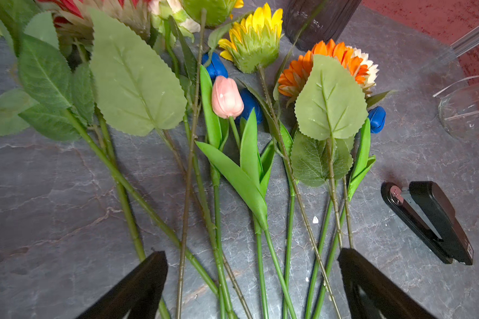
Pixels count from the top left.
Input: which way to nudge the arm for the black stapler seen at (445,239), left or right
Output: Right.
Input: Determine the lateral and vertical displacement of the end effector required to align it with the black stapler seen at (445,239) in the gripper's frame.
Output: 11.1 inches to the right, 5.3 inches down.
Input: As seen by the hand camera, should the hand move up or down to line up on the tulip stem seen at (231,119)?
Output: Up.
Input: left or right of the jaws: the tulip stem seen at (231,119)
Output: Left.
